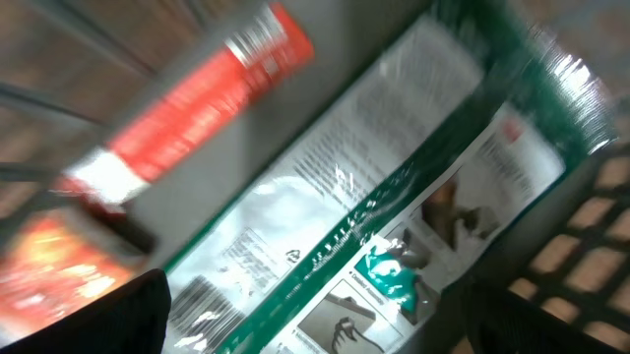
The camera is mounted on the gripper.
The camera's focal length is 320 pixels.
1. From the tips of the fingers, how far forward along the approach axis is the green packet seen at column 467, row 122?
10.6 cm
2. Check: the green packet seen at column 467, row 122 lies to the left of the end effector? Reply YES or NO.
NO
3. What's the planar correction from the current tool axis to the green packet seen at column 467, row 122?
right 8.6 cm, up 2.1 cm
